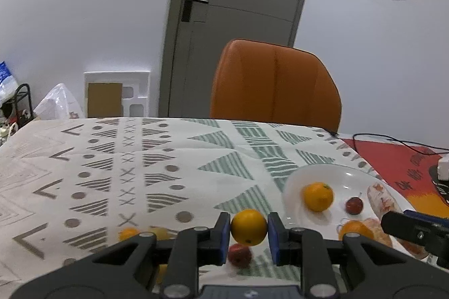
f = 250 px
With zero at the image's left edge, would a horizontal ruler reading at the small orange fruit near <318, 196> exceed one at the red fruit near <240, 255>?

yes

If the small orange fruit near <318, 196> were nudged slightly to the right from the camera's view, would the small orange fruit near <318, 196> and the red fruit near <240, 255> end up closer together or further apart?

further apart

